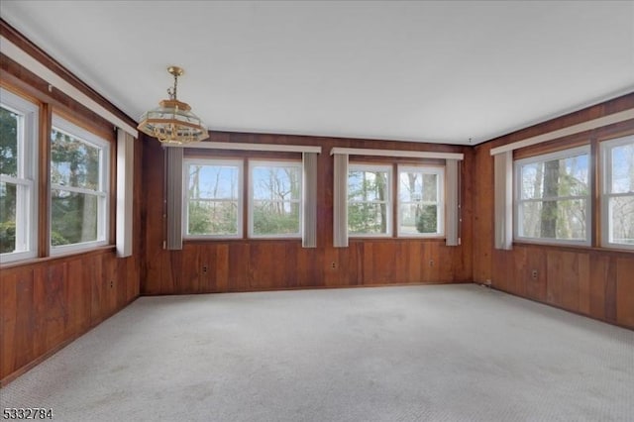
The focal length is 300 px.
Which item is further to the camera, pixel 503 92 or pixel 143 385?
pixel 503 92

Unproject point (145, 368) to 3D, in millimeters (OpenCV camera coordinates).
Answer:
(-1320, 1206, 2305)

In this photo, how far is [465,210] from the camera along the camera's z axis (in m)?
5.35

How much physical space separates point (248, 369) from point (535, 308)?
3.73 meters

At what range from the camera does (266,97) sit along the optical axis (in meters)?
3.33

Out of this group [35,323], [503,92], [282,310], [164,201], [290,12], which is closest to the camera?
[290,12]

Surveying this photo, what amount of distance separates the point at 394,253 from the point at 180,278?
344 cm

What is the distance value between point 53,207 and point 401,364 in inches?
132

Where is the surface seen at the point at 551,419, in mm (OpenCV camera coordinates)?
(1374, 1223, 1760)

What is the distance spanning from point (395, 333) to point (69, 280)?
316 cm

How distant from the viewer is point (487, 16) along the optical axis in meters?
1.95

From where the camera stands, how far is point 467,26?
2053mm

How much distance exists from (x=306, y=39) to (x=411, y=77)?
1138 mm

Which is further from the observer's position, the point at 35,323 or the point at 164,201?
the point at 164,201

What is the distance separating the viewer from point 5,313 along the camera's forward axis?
81.6 inches

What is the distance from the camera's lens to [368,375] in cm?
221

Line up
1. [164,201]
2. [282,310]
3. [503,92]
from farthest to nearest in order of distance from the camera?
[164,201]
[282,310]
[503,92]

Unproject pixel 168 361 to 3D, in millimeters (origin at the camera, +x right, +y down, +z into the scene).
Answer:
(-1194, 1210, 2420)

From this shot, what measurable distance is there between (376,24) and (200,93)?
6.72 feet

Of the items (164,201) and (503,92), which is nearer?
(503,92)

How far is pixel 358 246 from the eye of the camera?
198 inches

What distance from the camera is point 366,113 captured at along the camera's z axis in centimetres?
383

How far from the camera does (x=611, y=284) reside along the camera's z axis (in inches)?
132
